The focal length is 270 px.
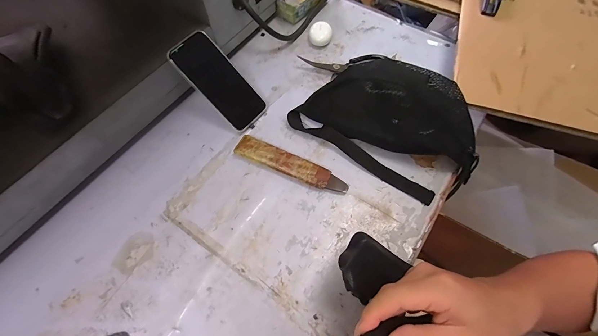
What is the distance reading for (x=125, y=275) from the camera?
1.229ft

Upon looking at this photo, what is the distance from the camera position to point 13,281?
0.368m

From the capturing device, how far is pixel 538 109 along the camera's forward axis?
16.03 inches

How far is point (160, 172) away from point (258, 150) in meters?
0.164

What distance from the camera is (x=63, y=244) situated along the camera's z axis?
1.284 feet

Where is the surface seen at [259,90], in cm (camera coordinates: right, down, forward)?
(-7.4, -14.7, 51.7)

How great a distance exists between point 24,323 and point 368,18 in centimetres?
76.8

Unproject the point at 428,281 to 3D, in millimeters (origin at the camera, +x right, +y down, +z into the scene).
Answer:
(111, 97, 233)

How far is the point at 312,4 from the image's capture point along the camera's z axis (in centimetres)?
58.9

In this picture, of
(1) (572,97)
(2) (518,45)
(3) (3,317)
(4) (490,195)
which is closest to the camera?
(3) (3,317)

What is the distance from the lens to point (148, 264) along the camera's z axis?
380 mm

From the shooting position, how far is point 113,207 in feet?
1.372

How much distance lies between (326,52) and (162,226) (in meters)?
0.438

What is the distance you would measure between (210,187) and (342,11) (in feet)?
1.596

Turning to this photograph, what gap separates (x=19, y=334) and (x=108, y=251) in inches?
5.10

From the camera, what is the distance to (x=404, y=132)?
1.389 ft

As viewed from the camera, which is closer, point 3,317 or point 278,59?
point 3,317

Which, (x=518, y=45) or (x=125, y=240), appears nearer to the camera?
(x=125, y=240)

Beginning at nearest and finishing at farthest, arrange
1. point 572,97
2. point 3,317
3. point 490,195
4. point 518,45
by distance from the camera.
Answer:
1. point 3,317
2. point 572,97
3. point 518,45
4. point 490,195

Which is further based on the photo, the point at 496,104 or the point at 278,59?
the point at 278,59

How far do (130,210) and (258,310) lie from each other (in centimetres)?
24.3

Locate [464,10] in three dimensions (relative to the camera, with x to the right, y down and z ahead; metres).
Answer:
(0.315, -0.298, 0.519)

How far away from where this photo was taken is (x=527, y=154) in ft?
2.452
